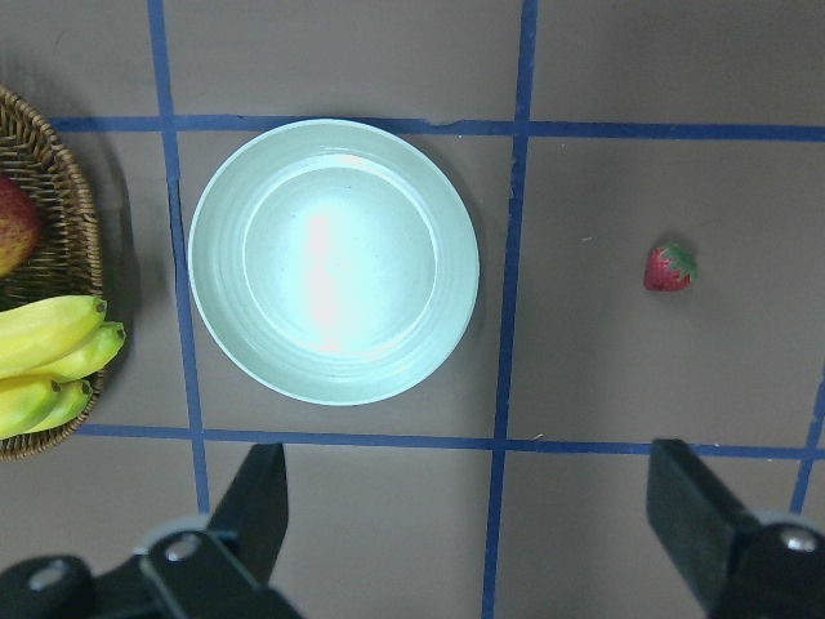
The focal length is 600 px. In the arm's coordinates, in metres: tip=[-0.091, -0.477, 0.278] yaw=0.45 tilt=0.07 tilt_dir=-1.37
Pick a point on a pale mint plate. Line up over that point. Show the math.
Pale mint plate: at (333, 250)
Where the gripper would land: (454, 259)
Error right in the picture ≈ -0.084 m
Error up in the picture ≈ 0.005 m
Picture right, in the arm's axes = (cos(yaw), sin(yaw)) = (cos(0.45), sin(0.45)) = (0.900, 0.435)
Picture up, in the arm's axes = (-sin(yaw), cos(yaw)) = (-0.435, 0.900)
Move = error right × picture right + error up × picture up = -0.084 × (0.900, 0.435) + 0.005 × (-0.435, 0.900) = (-0.078, -0.032) m
New position = tip + move = (-0.091, -0.477) + (-0.078, -0.032) = (-0.169, -0.509) m
Length of the move = √((-0.078)² + (-0.032)²) = 0.084 m
Lined up to begin with (within 0.02 m)? 0.084 ≥ 0.02, so no
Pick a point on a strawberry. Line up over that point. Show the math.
Strawberry: at (672, 267)
Where the gripper would land: (454, 259)
Error right in the picture ≈ 0.143 m
Error up in the picture ≈ -0.003 m
Picture right, in the arm's axes = (cos(yaw), sin(yaw)) = (cos(0.45), sin(0.45)) = (0.900, 0.435)
Picture up, in the arm's axes = (-sin(yaw), cos(yaw)) = (-0.435, 0.900)
Move = error right × picture right + error up × picture up = 0.143 × (0.900, 0.435) + (-0.003) × (-0.435, 0.900) = (0.130, 0.060) m
New position = tip + move = (-0.091, -0.477) + (0.130, 0.060) = (0.039, -0.417) m
Length of the move = √(0.130² + 0.060²) = 0.143 m
Lined up to begin with (within 0.02 m)? 0.143 ≥ 0.02, so no
